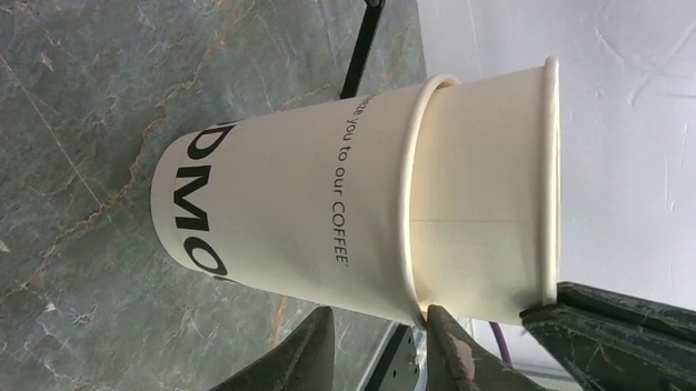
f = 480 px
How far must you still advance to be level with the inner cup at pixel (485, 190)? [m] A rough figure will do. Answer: 0.01 m
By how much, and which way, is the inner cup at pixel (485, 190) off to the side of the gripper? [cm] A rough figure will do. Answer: right by 3 cm
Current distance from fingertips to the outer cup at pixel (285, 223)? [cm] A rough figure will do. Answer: 4 cm
